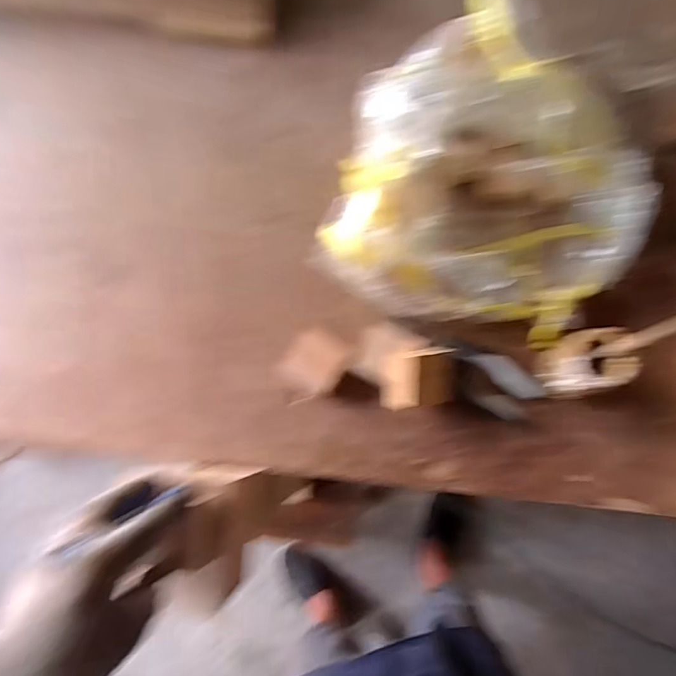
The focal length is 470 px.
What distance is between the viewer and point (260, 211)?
1.972 ft

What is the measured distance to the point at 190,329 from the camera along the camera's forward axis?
0.618 m

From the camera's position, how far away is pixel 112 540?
0.325 m

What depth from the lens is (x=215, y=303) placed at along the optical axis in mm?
613

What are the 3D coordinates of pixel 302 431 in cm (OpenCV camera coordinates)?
(-4.2, 11.6, 57.0)

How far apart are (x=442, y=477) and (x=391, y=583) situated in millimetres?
685

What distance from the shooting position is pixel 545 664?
3.543 feet

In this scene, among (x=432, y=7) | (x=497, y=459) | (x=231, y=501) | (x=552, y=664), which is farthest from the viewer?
(x=552, y=664)

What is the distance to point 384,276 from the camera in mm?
549

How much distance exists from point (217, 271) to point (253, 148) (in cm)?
15.9

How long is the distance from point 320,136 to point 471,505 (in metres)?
0.919

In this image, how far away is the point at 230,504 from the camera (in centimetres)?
43.1

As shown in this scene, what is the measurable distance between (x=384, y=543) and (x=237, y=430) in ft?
2.265

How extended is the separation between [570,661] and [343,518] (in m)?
0.718

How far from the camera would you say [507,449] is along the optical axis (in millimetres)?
552

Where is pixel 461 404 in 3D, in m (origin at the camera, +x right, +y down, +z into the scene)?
(0.147, 0.081, 0.547)

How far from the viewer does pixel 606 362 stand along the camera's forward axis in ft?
1.609

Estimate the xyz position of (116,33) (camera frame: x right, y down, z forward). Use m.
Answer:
(-0.268, -0.367, 0.631)

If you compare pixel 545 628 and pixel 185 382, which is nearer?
pixel 185 382

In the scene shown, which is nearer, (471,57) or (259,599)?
(471,57)

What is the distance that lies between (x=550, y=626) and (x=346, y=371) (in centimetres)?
103.1

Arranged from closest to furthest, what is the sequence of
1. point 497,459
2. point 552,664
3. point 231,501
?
point 231,501 → point 497,459 → point 552,664

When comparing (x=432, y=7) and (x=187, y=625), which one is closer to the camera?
(x=432, y=7)
